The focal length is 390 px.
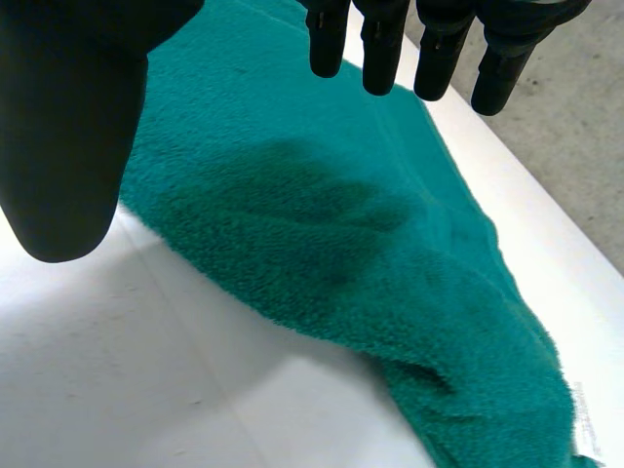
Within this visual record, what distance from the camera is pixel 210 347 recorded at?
145 millimetres

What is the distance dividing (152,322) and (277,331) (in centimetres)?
5.2

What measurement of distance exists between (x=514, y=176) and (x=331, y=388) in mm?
436

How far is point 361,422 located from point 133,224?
0.414 feet

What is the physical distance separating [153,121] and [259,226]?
0.073 meters

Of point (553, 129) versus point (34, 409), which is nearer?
point (34, 409)

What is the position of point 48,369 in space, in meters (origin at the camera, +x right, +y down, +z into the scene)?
(-0.078, 0.042, 0.114)

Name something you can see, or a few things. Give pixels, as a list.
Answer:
- green towel (323, 224)

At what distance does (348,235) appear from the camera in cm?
17.8

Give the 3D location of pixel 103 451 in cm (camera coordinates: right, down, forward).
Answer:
(-6.0, 6.5, 11.1)

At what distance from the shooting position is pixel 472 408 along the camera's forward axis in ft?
0.499

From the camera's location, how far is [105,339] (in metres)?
0.127

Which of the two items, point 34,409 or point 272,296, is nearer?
point 34,409

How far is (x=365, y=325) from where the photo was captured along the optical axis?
152 mm

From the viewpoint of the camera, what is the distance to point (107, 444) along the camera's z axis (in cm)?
11.2

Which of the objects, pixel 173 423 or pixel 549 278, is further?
pixel 549 278

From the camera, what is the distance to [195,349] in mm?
141

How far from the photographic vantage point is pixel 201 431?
0.128 metres
